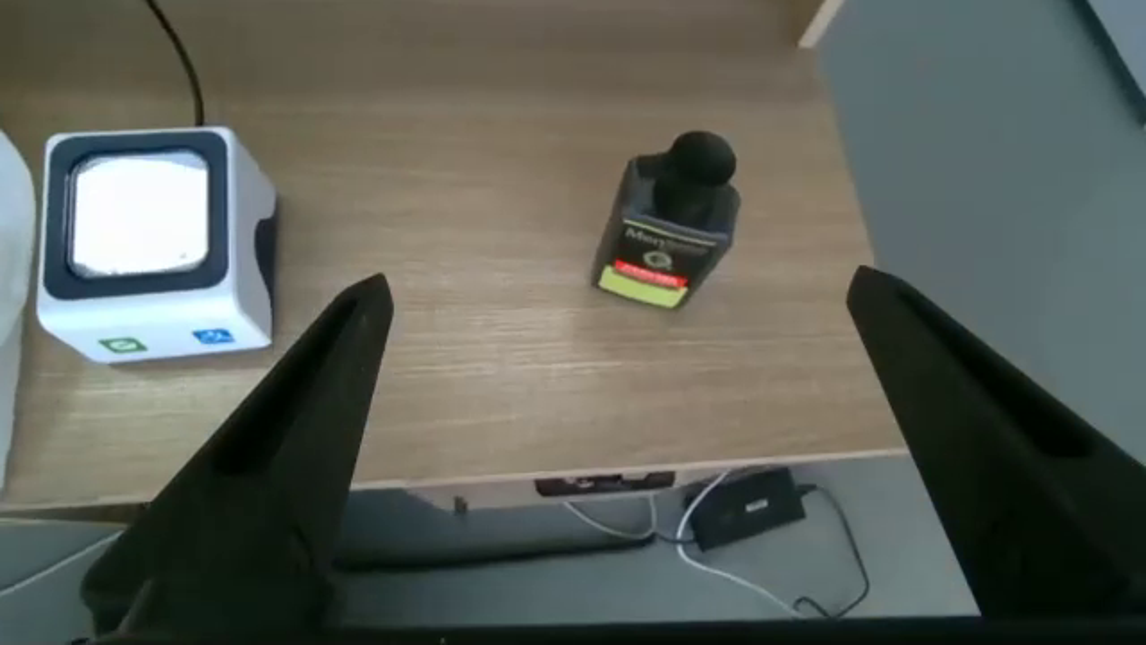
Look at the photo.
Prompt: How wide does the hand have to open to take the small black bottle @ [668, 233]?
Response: Something like 6.4cm.

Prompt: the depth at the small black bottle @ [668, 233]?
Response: It's 30.7cm away.

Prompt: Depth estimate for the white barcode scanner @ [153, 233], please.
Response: Maybe 30.4cm.

